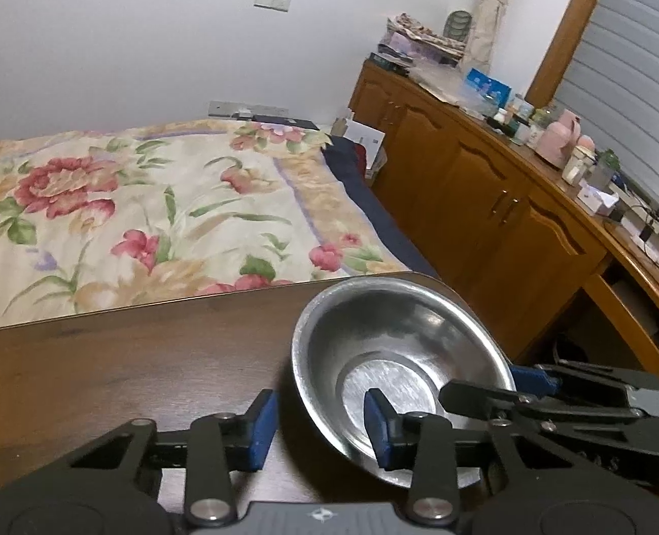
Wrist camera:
I want to know how far the metal bowl at (403, 365) is from the camera. Give it in cm.
It's 22.1 cm away.
I want to know how far the brown worktop at (93, 365) is from the camera. Give it in cm.
It's 17.1 cm away.
I want to know how far the bed at (118, 203) is from the camera. Give it in cm.
It's 68.7 cm away.
